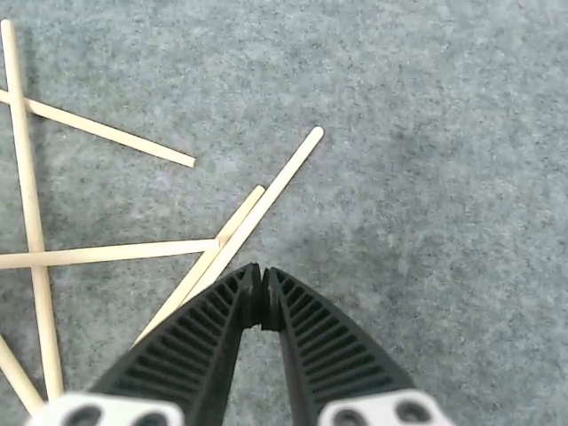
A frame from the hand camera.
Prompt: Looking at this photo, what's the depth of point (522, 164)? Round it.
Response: roughly 19 centimeters

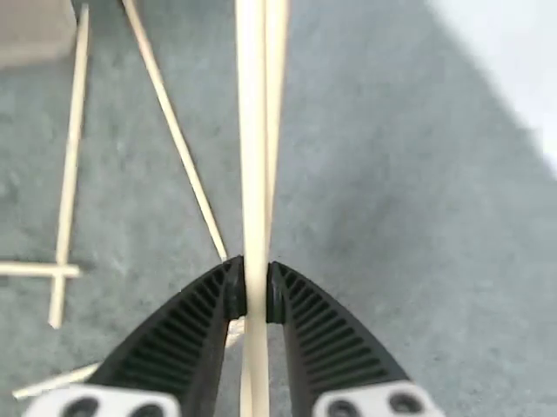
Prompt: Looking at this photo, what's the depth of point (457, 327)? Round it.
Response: roughly 37 centimeters

